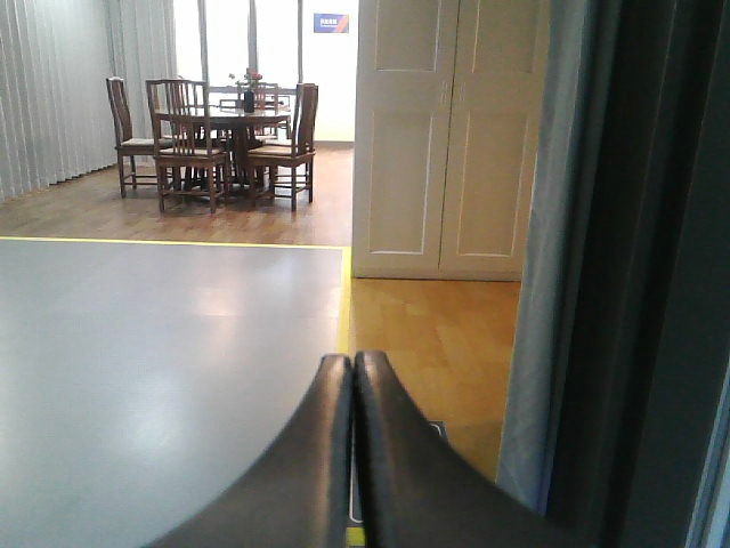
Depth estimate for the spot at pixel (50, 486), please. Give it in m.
Around 1.49 m

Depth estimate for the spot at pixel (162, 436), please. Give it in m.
Around 1.69 m

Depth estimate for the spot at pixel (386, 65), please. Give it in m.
Around 2.66 m

